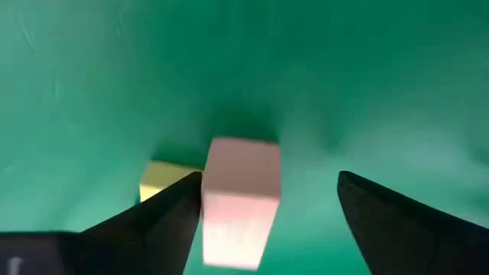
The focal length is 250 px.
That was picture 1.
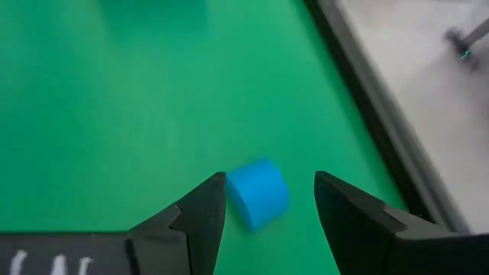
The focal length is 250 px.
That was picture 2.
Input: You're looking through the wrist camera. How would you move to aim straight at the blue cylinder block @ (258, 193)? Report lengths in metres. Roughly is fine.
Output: left: 0.00, down: 0.03
